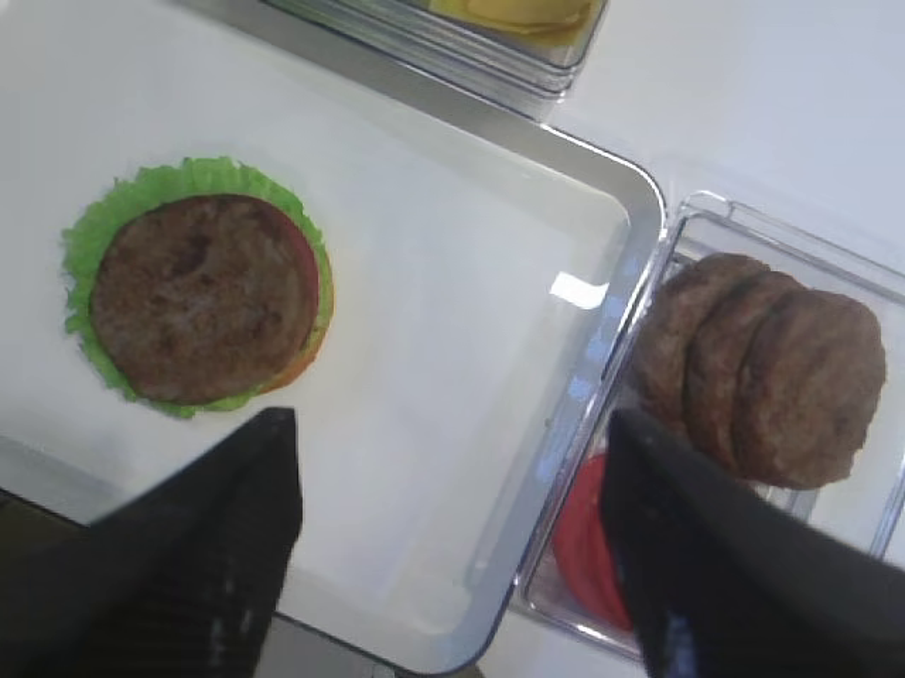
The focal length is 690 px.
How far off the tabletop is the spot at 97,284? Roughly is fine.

Its height is 4 centimeters.

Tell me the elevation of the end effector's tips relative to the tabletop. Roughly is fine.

The tips are 21 centimeters up.

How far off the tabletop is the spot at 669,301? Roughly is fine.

It's 6 centimeters up.

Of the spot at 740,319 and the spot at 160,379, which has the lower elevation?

The spot at 160,379 is lower.

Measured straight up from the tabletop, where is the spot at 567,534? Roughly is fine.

Its height is 3 centimeters.

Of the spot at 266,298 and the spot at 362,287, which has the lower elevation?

It's the spot at 362,287.

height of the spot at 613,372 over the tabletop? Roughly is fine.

Its height is 3 centimeters.

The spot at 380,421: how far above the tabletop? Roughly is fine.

It's 0 centimeters up.

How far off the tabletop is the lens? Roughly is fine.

It's 34 centimeters up.

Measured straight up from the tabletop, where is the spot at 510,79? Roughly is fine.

It's 4 centimeters up.

